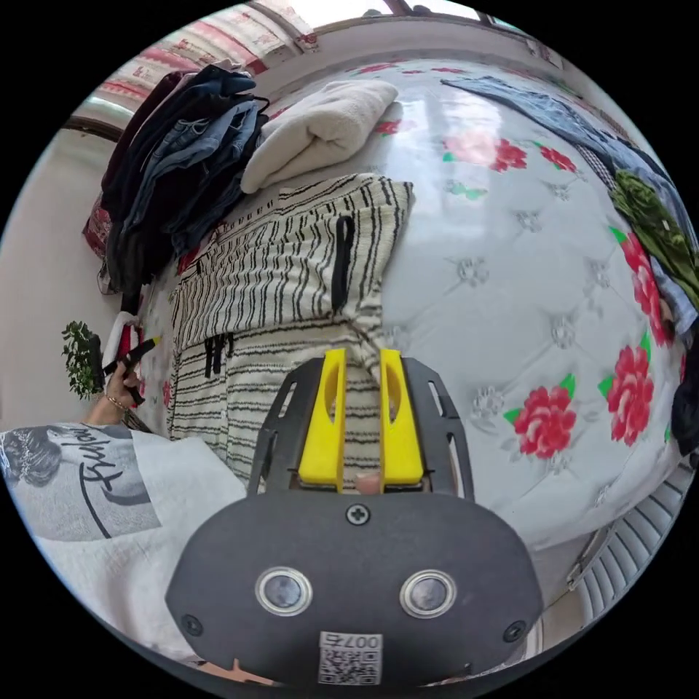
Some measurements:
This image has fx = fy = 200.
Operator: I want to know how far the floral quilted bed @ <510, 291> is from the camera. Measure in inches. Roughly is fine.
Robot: 7 in from the camera.
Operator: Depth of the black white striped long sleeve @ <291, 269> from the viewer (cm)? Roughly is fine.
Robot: I'd say 27 cm.
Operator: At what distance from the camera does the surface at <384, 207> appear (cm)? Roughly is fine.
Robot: It's roughly 23 cm from the lens.
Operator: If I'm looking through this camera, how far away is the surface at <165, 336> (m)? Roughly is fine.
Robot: It's roughly 0.52 m from the lens.
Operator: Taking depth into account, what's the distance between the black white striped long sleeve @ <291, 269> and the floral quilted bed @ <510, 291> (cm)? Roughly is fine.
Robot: I get 29 cm.
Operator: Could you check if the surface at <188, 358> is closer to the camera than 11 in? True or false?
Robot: false
